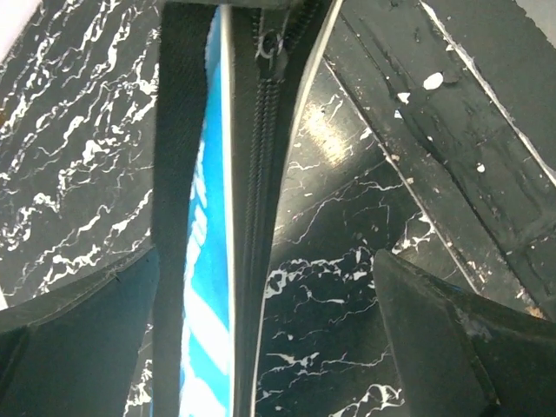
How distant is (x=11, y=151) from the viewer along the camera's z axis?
0.642 metres

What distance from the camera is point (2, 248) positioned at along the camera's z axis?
0.672 m

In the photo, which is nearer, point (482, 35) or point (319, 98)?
point (482, 35)

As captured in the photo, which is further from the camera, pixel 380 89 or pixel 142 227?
pixel 142 227

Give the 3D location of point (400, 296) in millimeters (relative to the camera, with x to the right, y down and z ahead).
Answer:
(39, 28, 119)

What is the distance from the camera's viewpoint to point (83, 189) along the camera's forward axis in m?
0.565

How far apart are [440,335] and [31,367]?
0.290ft

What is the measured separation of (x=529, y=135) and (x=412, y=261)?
14.7 centimetres

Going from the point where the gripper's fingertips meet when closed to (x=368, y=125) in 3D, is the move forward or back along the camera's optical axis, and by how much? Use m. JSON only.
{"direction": "forward", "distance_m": 0.232}

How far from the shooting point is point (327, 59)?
39.4 cm

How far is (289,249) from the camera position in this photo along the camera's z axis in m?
0.422

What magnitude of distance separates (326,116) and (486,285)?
0.223 meters

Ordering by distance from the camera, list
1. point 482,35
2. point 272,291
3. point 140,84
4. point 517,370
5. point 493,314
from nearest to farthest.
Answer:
point 517,370
point 493,314
point 482,35
point 272,291
point 140,84

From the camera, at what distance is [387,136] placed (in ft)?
1.229

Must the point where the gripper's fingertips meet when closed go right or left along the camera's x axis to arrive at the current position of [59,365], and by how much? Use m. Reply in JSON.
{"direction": "left", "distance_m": 0.041}

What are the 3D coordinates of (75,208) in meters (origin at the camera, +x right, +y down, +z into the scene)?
(-0.316, -0.001, 0.577)

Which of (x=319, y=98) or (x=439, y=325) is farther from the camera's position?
(x=319, y=98)

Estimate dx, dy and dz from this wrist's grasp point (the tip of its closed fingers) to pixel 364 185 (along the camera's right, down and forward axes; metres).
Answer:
(0.092, -0.042, 0.234)

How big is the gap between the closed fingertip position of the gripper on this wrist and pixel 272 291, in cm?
29.6

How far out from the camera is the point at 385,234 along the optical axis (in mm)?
376

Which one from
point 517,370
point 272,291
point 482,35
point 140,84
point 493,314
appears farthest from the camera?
point 140,84

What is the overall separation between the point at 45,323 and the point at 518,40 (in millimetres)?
386

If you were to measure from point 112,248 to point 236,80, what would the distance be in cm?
49.6

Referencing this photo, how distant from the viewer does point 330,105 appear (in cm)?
39.4

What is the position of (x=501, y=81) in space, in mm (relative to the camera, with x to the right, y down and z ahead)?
(192, -109, 326)

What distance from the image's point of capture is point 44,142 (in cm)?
60.0

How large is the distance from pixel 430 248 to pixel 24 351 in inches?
13.74
